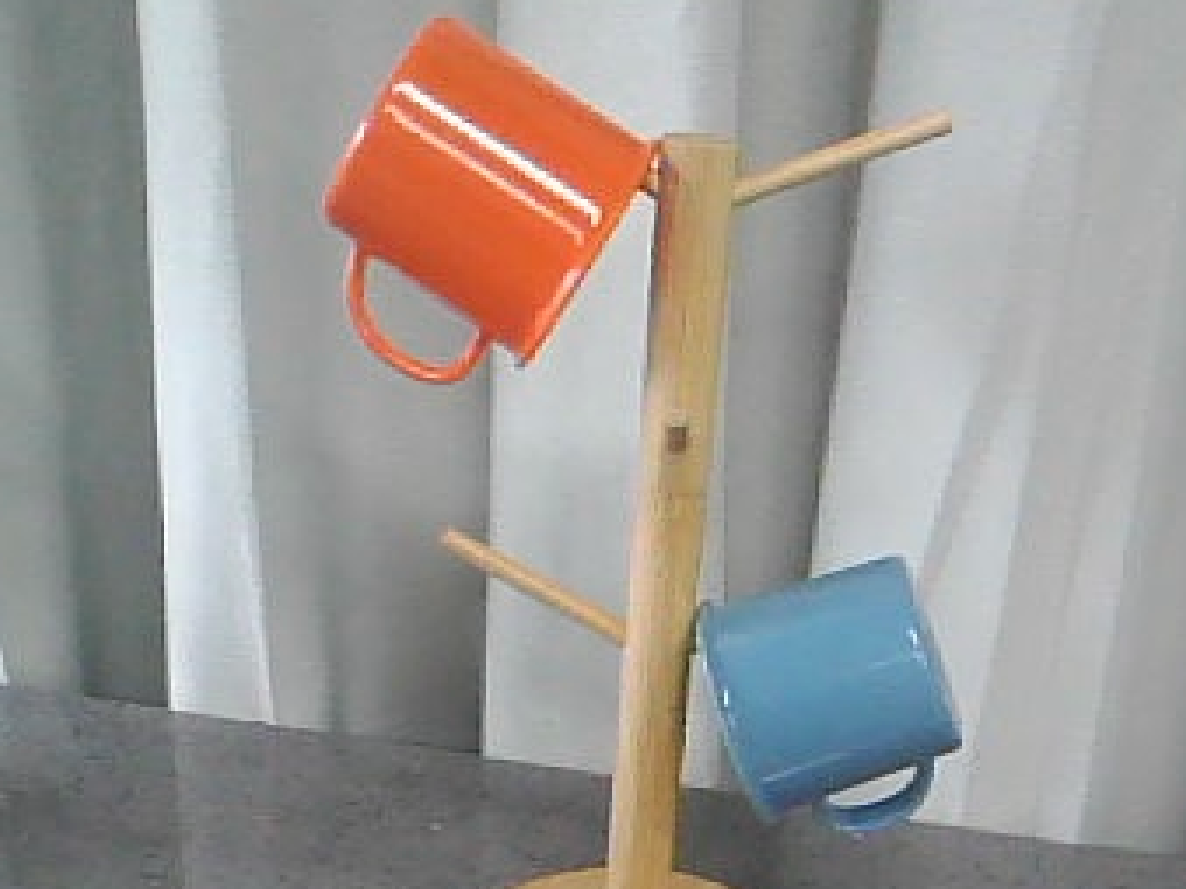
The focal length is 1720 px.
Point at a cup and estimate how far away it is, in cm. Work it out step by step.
Pixel: (484, 183)
Endpoints: (350, 146), (576, 286)
Apparent size = √((576 - 350)² + (286 - 146)²) = 266 px
Real size ≈ 6.9 cm
Depth = focal length · real size / apparent size = 1720 · 6.9 / 266 = 44.6 cm
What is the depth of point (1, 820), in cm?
65.8
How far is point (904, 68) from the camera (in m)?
0.606
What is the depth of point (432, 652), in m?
0.757
